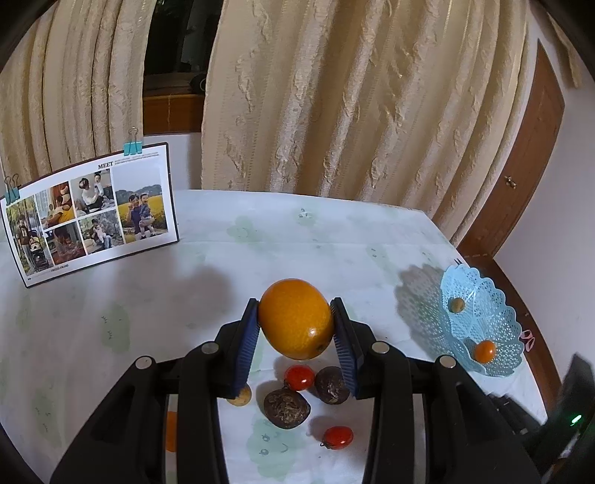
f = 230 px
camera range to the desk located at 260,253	330 mm
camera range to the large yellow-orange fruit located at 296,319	98 mm
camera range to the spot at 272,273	307 mm
